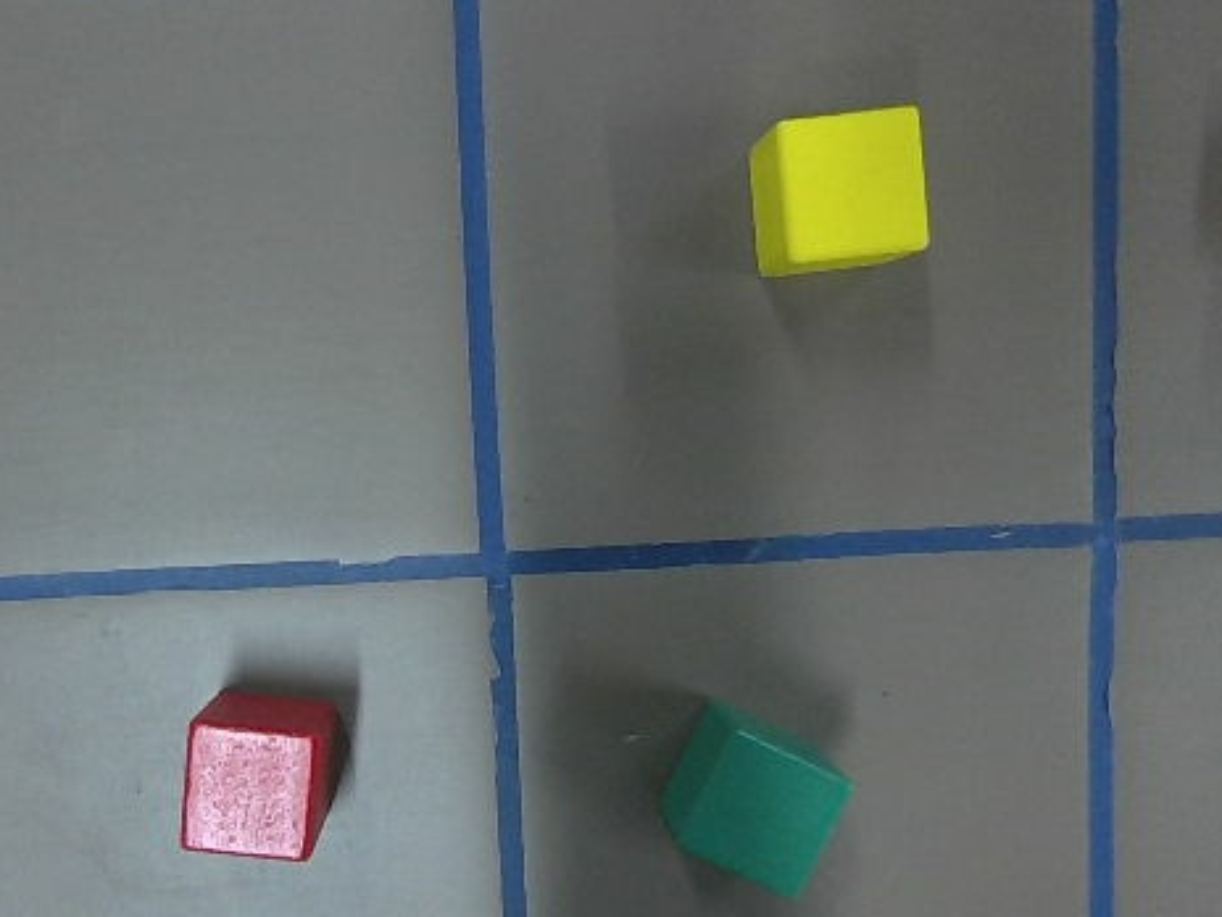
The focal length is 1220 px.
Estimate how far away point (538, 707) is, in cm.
49.8
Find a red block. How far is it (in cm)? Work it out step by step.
Location: (262, 752)
Edges: (254, 854), (270, 697)
Apparent size = √((270 - 254)² + (854 - 697)²) = 158 px
Physical size ≈ 6.1 cm
Distance from the camera = focal length × physical size / apparent size = 1220 × 6.1 / 158 = 47.1 cm
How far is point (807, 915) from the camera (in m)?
0.504
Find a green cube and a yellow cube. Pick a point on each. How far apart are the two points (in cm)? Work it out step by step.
Green cube: pixel (751, 799), depth ≈ 44.8 cm
Yellow cube: pixel (836, 180), depth ≈ 43.0 cm
Difference across the image ≈ 22.3 cm
Depth difference = 44.8 - 43.0 = 1.8 cm
Distance = √(difference across the image² + depth difference²) = √(22.3² + 1.8²) = 22.4 cm
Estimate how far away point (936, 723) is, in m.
0.496
